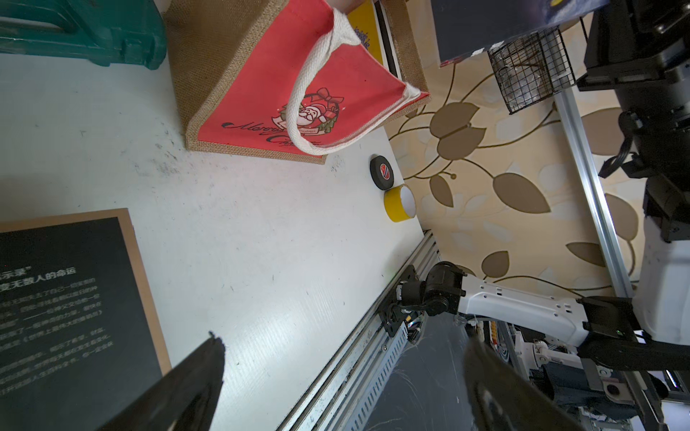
Depth-wise, of the surface at x=168, y=281 and the surface at x=582, y=254, the nearer is the surface at x=168, y=281.
The camera sees the surface at x=580, y=214 at a depth of 59.9 cm.
For the surface at x=185, y=292 versus the surface at x=356, y=40, the deeper object is the surface at x=185, y=292.
The distance from the camera to the surface at x=386, y=173 comes out to 65.0 cm.
